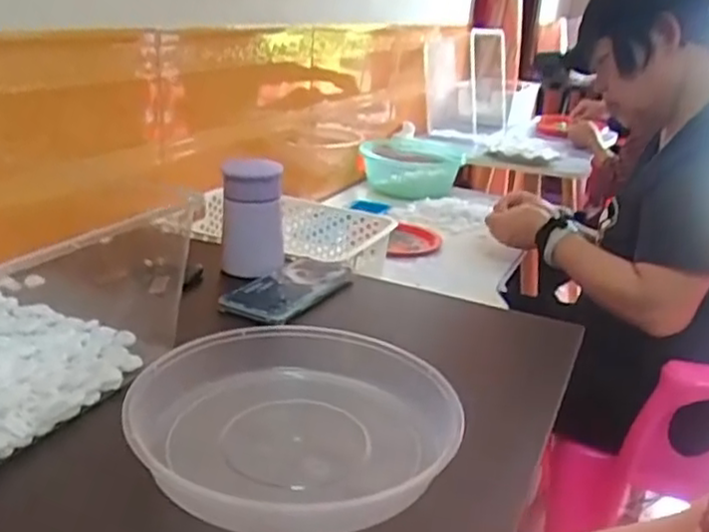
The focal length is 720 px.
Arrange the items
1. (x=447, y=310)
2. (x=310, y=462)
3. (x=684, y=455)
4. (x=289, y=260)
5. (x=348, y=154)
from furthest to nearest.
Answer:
(x=348, y=154), (x=684, y=455), (x=289, y=260), (x=447, y=310), (x=310, y=462)

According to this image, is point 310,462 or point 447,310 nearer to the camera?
point 310,462

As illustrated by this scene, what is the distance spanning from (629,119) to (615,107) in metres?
0.042

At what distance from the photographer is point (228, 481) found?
1.592ft

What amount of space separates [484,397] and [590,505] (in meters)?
0.360

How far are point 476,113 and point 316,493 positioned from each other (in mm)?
1911

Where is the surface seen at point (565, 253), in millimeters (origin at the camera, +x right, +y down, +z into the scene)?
(322, -19, 1089)

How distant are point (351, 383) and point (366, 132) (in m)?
1.536

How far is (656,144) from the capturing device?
113.7 centimetres

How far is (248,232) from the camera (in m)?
0.867

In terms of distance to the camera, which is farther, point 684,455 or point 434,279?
point 434,279

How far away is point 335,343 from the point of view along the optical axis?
0.626 m

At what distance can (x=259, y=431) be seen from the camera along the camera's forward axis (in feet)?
1.769

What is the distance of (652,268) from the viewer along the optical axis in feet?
3.218

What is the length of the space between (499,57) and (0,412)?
252.5cm

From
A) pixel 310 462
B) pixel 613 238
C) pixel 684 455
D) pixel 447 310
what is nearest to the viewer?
pixel 310 462

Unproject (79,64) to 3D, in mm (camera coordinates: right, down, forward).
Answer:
(-351, -257, 927)

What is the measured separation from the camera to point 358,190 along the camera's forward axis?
168.8 cm

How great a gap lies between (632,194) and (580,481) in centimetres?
46.1

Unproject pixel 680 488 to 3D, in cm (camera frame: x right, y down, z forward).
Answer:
(49.5, 33.8, 107.3)

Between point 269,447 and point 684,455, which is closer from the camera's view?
point 269,447

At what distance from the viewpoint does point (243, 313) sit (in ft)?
2.422

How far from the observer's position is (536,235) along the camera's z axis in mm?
1149
